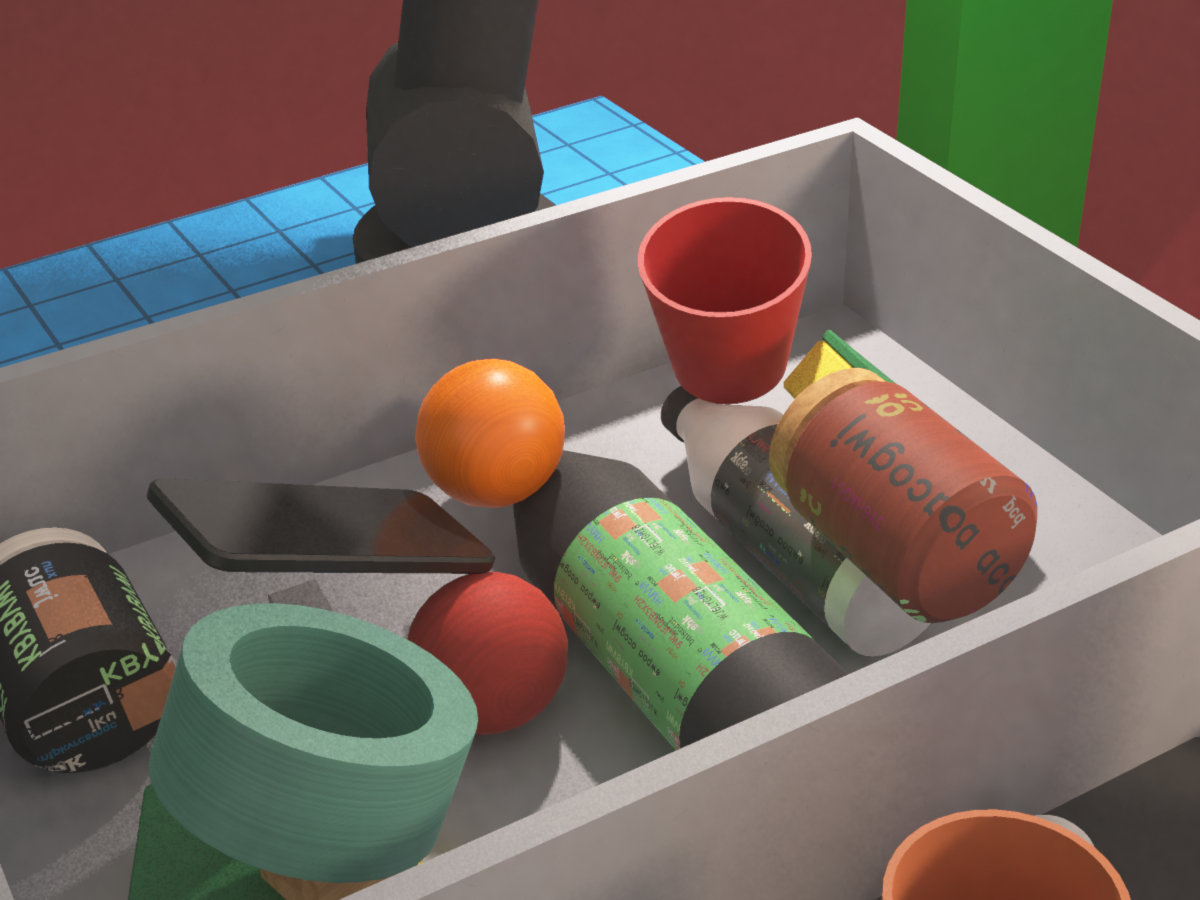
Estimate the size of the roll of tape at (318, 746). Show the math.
Actual span ≈ 10.6 cm
Opposite edges: (166, 699), (454, 789)
Apparent span = √((454 - 166)² + (789 - 699)²) = 302 px
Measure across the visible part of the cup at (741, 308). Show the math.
Actual span ≈ 10.4 cm
Opposite edges: (705, 200), (769, 391)
Apparent span = √((769 - 705)² + (391 - 200)²) = 201 px
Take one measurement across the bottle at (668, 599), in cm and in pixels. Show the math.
Actual span ≈ 7.4 cm
Opposite edges: (603, 664), (720, 548)
Apparent span = √((720 - 603)² + (664 - 548)²) = 165 px
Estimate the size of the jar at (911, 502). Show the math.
Actual span ≈ 12.2 cm
Opposite edges: (792, 403), (1009, 583)
Apparent span = √((1009 - 792)² + (583 - 403)²) = 282 px
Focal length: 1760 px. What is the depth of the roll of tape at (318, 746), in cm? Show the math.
Depth = focal length · actual span / apparent span = 1760 · 10.6 / 302 = 61.8 cm
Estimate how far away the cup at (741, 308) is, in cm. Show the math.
Depth = focal length · actual span / apparent span = 1760 · 10.4 / 201 = 91.1 cm
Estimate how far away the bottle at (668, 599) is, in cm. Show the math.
Depth = focal length · actual span / apparent span = 1760 · 7.4 / 165 = 78.9 cm
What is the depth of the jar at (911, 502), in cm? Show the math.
Depth = focal length · actual span / apparent span = 1760 · 12.2 / 282 = 76.1 cm
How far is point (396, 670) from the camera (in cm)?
66.8
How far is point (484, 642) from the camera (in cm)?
75.3
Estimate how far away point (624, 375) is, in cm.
103.3
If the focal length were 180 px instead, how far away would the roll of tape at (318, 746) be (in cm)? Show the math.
Depth = focal length · actual span / apparent span = 180 · 10.6 / 302 = 6.3 cm
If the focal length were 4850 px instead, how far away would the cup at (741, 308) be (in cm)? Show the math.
Depth = focal length · actual span / apparent span = 4850 · 10.4 / 201 = 250.9 cm
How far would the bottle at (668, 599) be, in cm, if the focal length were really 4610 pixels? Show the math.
Depth = focal length · actual span / apparent span = 4610 · 7.4 / 165 = 206.8 cm
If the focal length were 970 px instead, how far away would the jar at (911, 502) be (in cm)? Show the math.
Depth = focal length · actual span / apparent span = 970 · 12.2 / 282 = 42.0 cm
